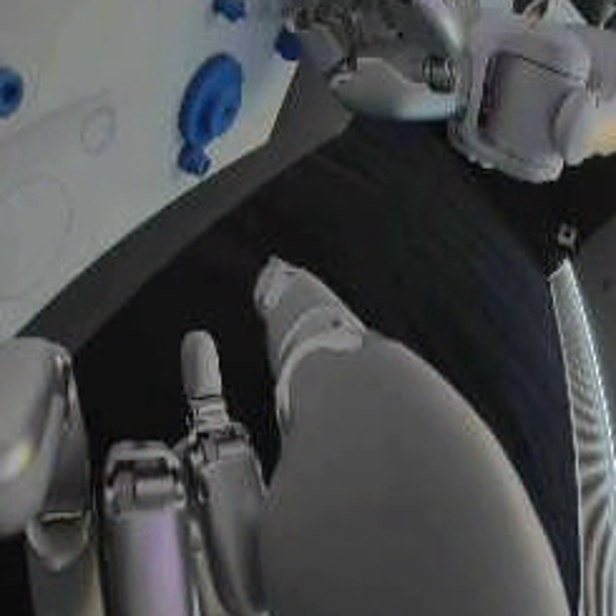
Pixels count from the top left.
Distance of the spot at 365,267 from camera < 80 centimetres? Nope
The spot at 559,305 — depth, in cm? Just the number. 199.9
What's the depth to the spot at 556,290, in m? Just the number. 2.121
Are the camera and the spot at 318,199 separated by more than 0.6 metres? Yep
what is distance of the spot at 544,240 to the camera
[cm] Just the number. 230.8
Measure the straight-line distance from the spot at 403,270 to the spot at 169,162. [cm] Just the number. 108.8
